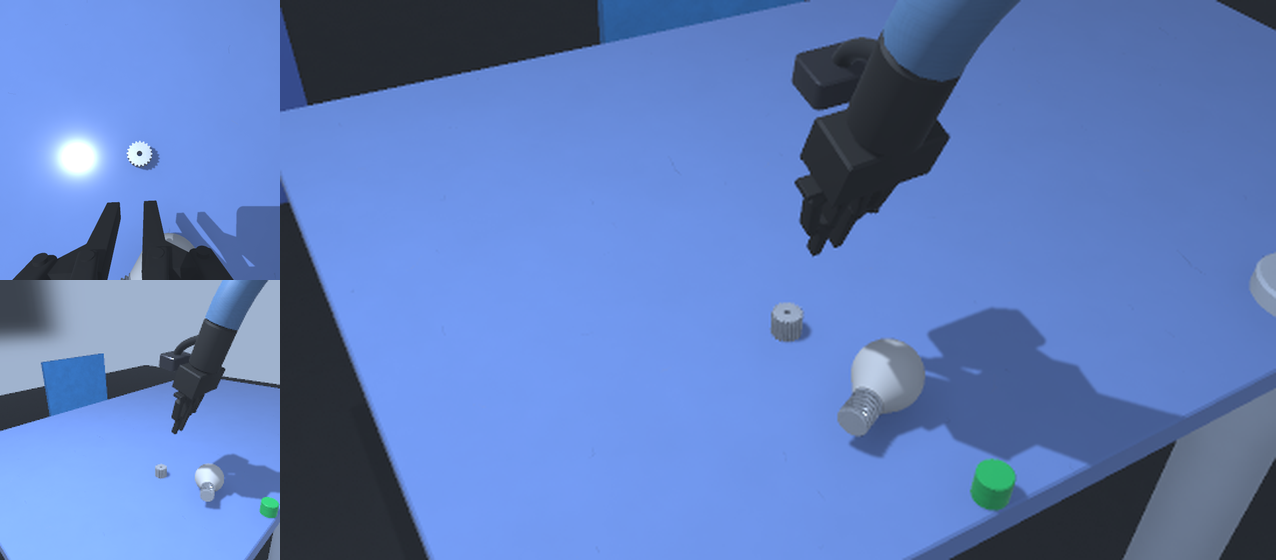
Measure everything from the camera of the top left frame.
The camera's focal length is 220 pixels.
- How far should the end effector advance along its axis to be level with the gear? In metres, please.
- 0.106 m.
